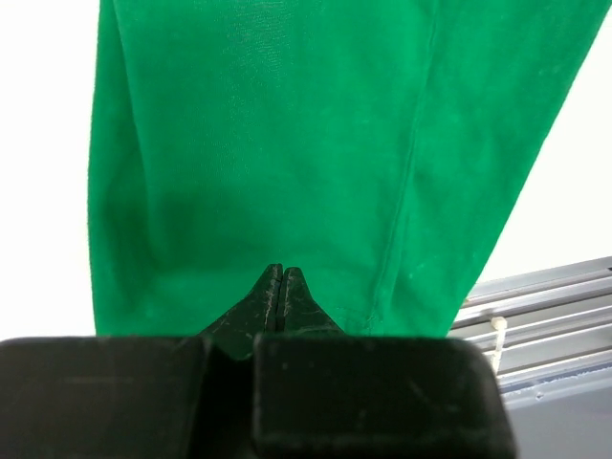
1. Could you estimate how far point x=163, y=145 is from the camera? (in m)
0.15 metres
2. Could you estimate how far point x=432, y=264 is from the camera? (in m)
0.19 metres
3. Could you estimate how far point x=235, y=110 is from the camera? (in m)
0.15 metres
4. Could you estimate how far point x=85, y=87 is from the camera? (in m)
0.14 metres
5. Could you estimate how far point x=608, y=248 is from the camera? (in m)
0.22 metres
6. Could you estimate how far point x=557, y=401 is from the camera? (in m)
0.30 metres
